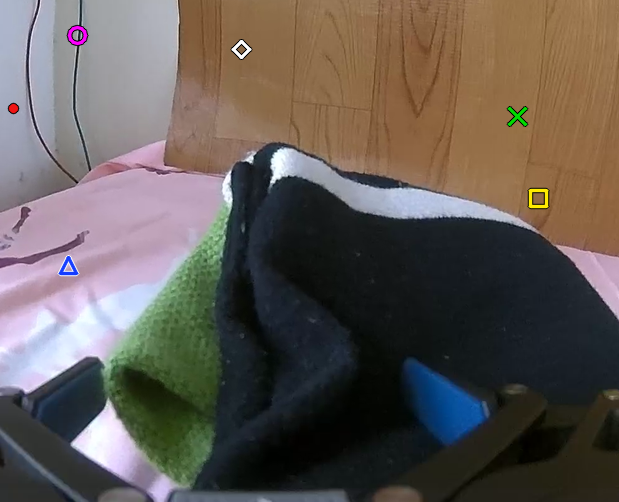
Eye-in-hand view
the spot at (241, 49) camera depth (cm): 48.7
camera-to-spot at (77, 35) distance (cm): 52.6
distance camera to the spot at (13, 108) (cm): 49.5
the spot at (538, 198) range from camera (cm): 46.9
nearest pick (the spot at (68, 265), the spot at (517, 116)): spot at (68, 265)
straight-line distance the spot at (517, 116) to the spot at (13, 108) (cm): 60.0
